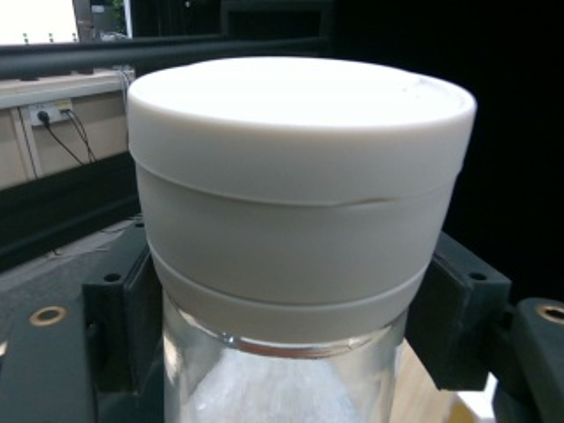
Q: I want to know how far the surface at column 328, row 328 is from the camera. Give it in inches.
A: 2.6 in
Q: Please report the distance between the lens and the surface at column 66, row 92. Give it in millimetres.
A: 1400 mm
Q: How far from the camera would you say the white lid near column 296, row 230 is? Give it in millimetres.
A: 57 mm
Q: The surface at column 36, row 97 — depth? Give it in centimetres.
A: 132.1 cm
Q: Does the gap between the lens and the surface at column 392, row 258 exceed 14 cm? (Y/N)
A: N
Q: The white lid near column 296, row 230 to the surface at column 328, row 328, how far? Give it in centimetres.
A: 2.1 cm
